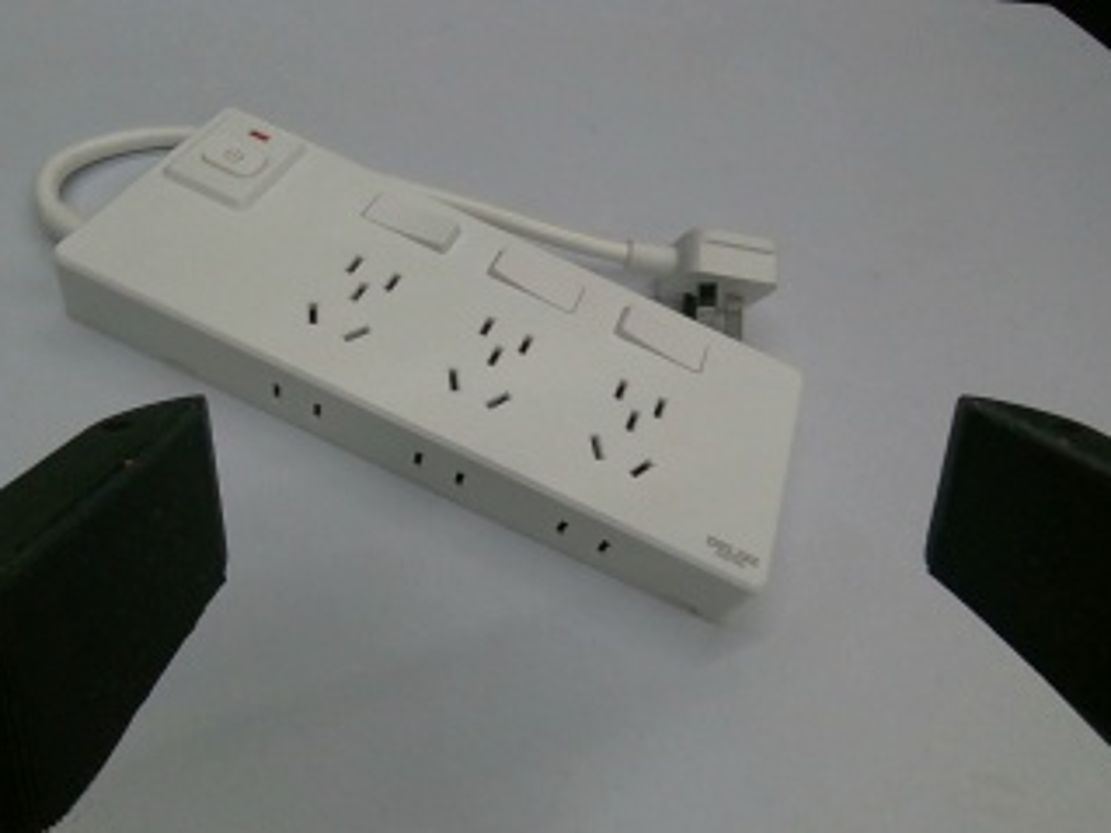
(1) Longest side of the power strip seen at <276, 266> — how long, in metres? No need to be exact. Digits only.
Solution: 0.21
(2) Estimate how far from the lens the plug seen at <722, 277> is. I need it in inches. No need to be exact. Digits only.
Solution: 10
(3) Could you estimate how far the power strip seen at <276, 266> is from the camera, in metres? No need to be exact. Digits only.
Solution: 0.22
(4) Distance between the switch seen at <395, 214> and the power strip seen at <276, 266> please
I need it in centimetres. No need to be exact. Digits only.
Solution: 4
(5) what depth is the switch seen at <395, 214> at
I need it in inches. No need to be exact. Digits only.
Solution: 9
